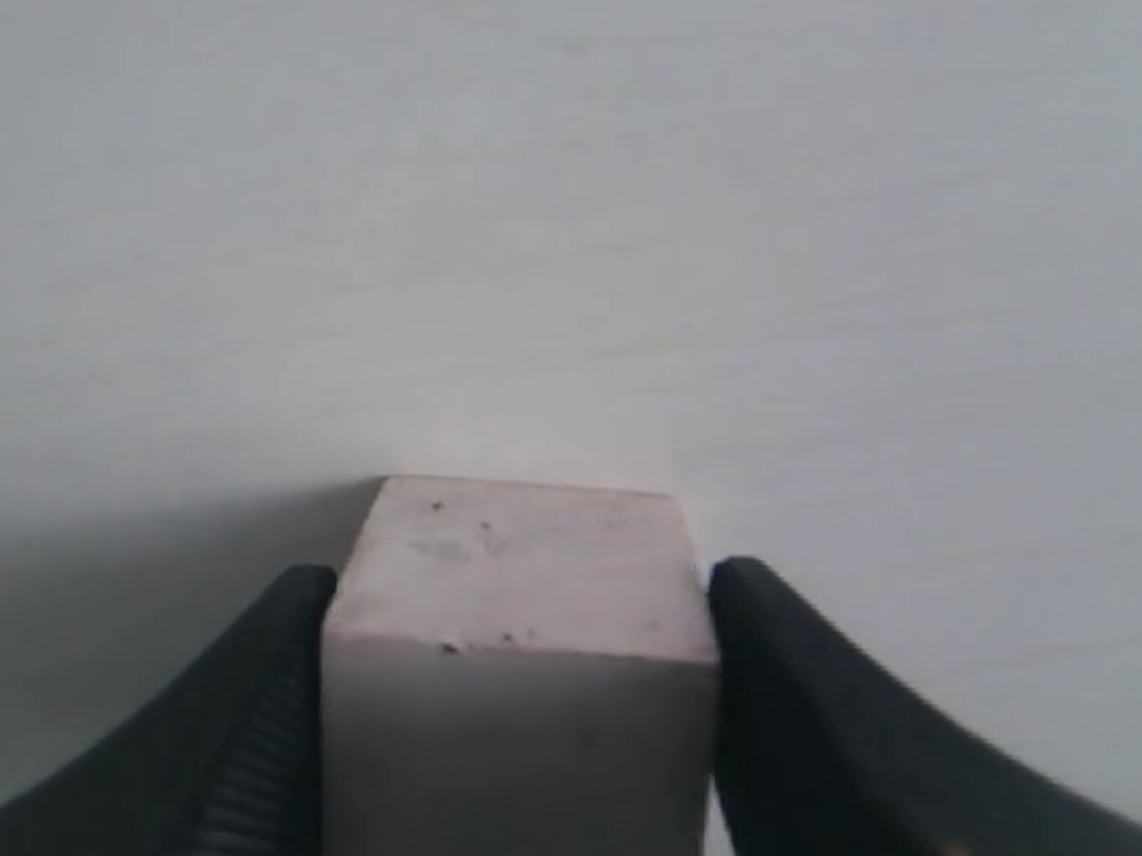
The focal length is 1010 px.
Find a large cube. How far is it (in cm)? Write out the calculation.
Location: (522, 651)
Edge pixels: (323, 683), (715, 683)
Apparent size = 715 - 323 = 392 px
Physical size ≈ 3.9 cm
Depth = focal length * physical size / apparent size = 1010 * 3.9 / 392 = 10.0 cm
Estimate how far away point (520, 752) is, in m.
0.10
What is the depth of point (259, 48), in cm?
12.5
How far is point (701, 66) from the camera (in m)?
0.12
